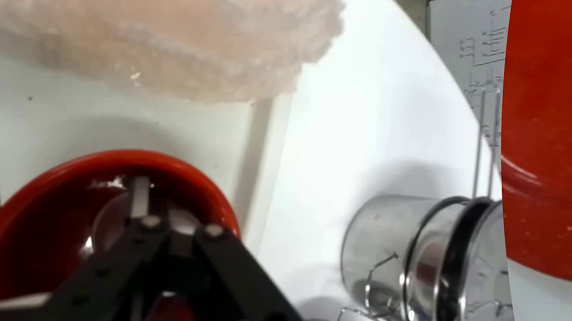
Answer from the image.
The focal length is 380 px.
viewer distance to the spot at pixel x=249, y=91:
236 mm
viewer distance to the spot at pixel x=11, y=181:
211 mm
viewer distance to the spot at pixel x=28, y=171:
213 mm
